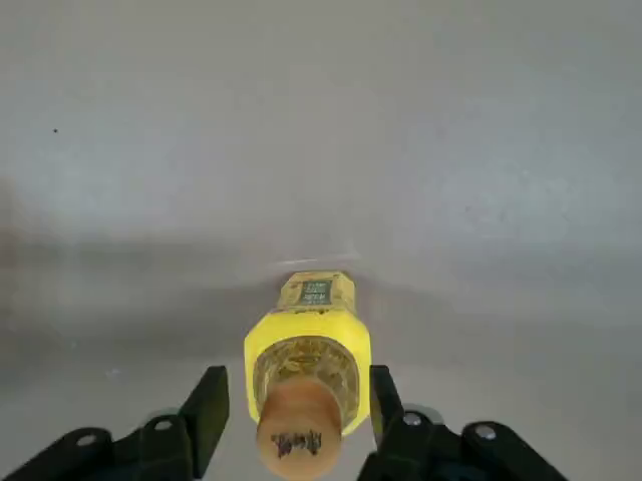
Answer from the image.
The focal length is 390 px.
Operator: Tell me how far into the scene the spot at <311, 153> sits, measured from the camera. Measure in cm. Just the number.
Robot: 33.2
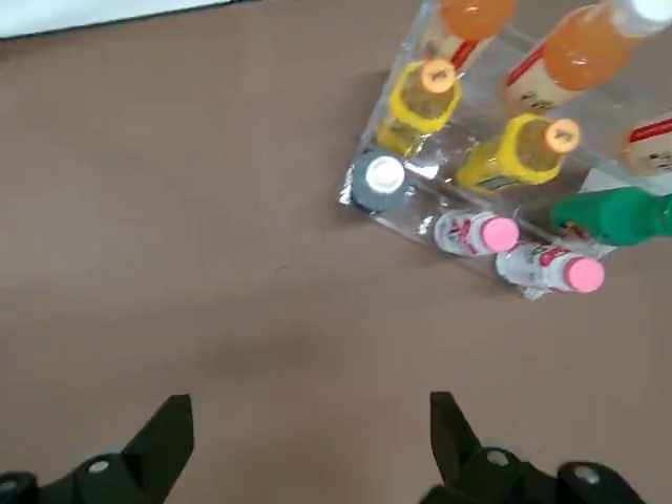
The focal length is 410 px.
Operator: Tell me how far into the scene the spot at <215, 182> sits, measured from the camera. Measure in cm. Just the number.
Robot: 64.8
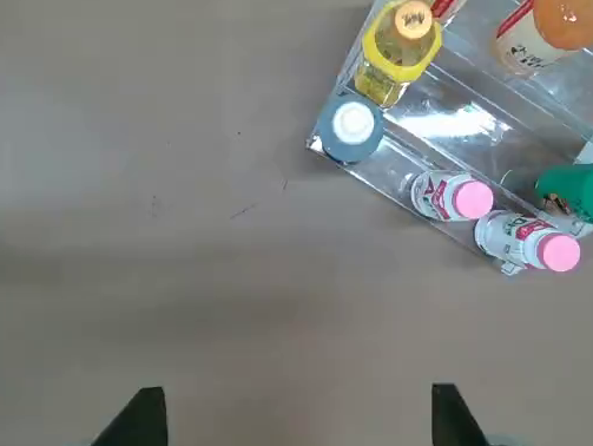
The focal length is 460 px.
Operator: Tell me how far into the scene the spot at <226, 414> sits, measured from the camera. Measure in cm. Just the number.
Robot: 70.7
